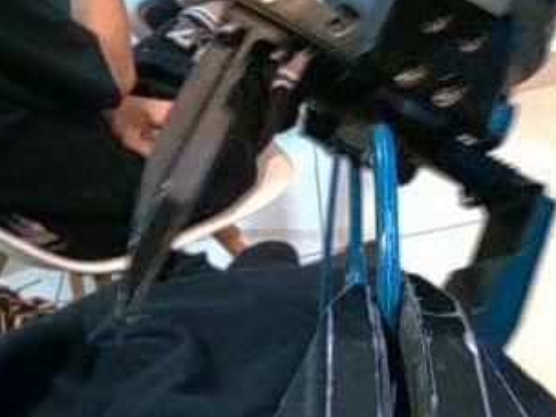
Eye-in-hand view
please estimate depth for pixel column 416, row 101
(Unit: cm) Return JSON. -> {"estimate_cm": 17.6}
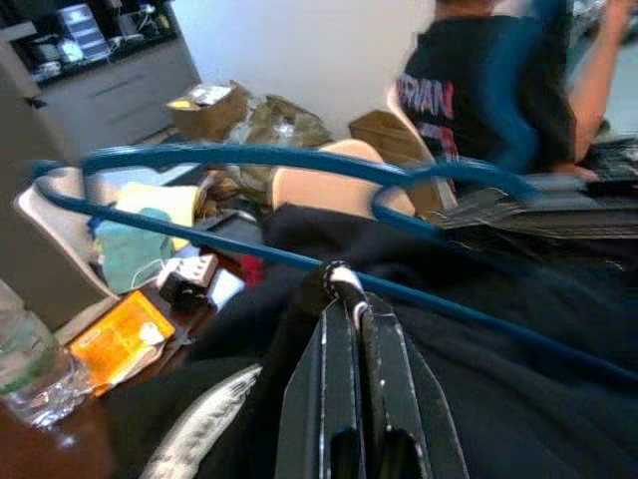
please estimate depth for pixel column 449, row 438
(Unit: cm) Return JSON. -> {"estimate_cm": 6.2}
